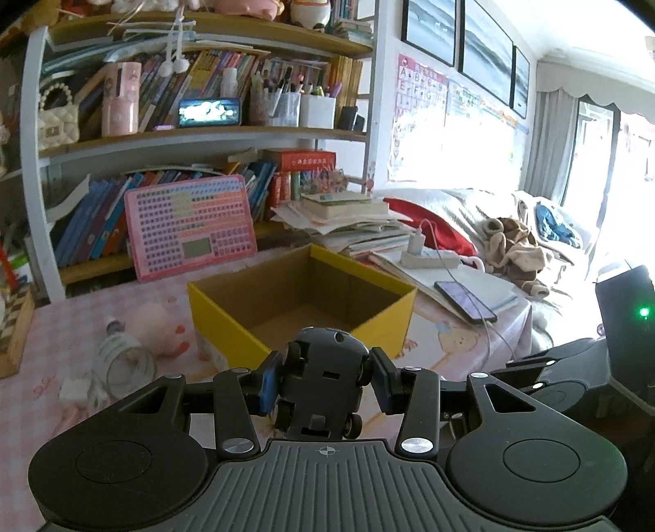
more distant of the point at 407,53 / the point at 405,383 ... the point at 407,53
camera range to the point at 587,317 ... 141.0 cm
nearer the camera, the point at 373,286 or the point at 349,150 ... the point at 373,286
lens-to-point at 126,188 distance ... 59.3 cm
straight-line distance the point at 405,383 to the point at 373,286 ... 37.2 cm
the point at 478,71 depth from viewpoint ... 158.8 cm
